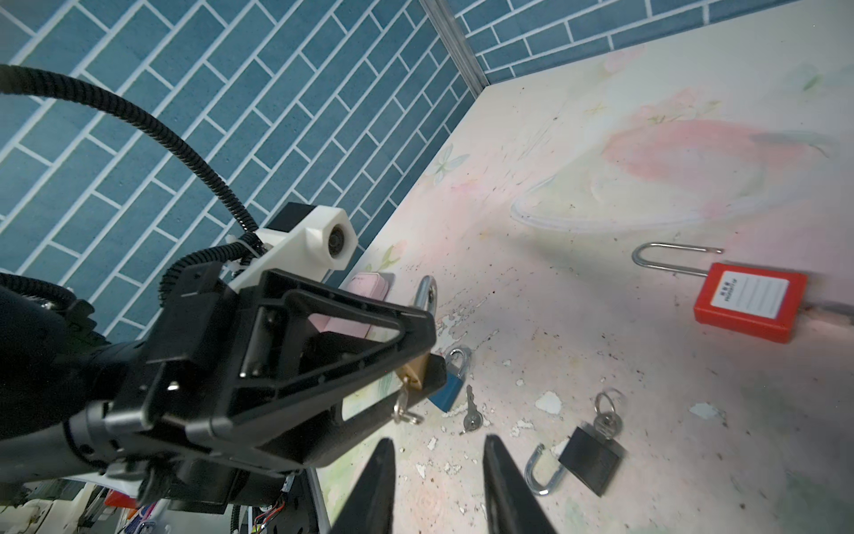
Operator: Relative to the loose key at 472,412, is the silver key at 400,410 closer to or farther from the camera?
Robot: closer
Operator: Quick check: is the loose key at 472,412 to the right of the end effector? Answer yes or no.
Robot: Yes
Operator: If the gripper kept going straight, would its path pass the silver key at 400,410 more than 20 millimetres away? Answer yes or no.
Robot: Yes
